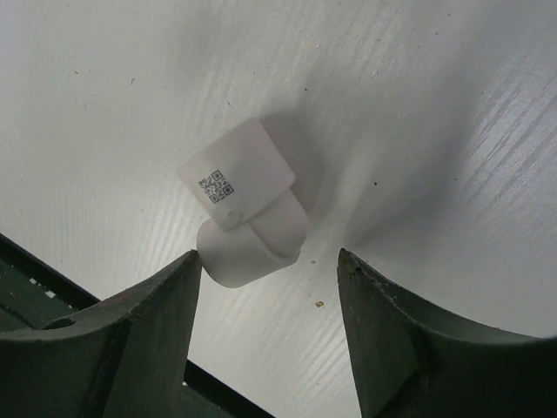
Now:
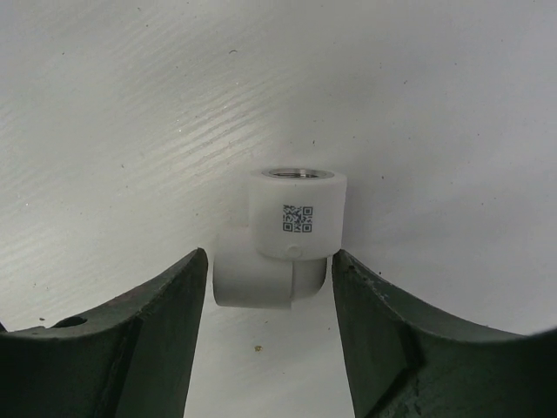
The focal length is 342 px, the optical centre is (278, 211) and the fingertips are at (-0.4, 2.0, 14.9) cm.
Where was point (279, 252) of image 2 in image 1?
[226, 221]
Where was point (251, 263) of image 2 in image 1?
[222, 239]
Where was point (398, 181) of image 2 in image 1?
[322, 83]
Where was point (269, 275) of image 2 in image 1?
[240, 244]
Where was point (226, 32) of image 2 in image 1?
[120, 70]
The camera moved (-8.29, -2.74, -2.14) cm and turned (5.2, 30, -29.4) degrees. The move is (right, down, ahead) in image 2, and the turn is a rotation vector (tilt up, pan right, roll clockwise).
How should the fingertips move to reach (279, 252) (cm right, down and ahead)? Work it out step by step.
Match in image 1: (226, 221)
Lens distortion: small
Corrected for the turn = (226, 221) rotated by (-5.2, -30, 29.4) degrees = (7, 170)
Parallax in x = 7 − 279 = -272 px
Pixels from centre = 7 − 278 = -271 px
Depth = (focal length × move right − pixels from centre × move ahead) ÷ parallax = (342 × (-8.29) − (-271) × (-2.14)) ÷ (-272) = (-2835.18 − 579.94) ÷ (-272) = -3415.12 ÷ (-272) = 12.6 cm
Right of the camera = (x − centre x) × depth ÷ focal length = (279 − 278) × 12.6 ÷ 342 = 0.0 cm
Down from the camera = (y − centre y) × depth ÷ focal length = (252 − 211) × 12.6 ÷ 342 = 1.5 cm
Offset = (right, down, depth) − fingertips = (0.0, 1.5, 12.6) − (-0.4, 2.0, 14.9) = (0.4, -0.5, -2.3) cm
If I closed now, would that point be between the fingertips? no
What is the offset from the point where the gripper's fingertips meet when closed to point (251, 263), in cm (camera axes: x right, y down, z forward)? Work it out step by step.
Match in image 1: (222, 239)
Lens distortion: small
Corrected for the turn = (222, 239) rotated by (-5.2, -30, 29.4) degrees = (-13, 187)
Parallax in x = -13 − 251 = -264 px
Pixels from centre = -13 − 278 = -291 px
Depth = (focal length × move right − pixels from centre × move ahead) ÷ parallax = (342 × (-8.29) − (-291) × (-2.14)) ÷ (-264) = (-2835.18 − 622.74) ÷ (-264) = -3457.92 ÷ (-264) = 13.1 cm
Right of the camera = (x − centre x) × depth ÷ focal length = (251 − 278) × 13.1 ÷ 342 = -1.0 cm
Down from the camera = (y − centre y) × depth ÷ focal length = (263 − 211) × 13.1 ÷ 342 = 2.0 cm
Offset = (right, down, depth) − fingertips = (-1.0, 2.0, 13.1) − (-0.4, 2.0, 14.9) = (-0.6, 0.0, -1.8) cm
If I closed now, would that point be between the fingertips? maybe
